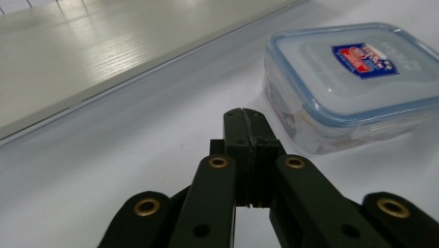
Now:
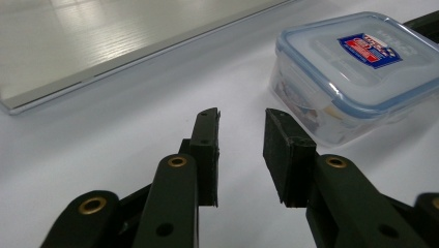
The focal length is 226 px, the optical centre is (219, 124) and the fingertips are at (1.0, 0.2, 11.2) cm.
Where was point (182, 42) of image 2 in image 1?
[176, 58]
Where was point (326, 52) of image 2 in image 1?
[313, 58]
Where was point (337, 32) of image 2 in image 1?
[333, 40]
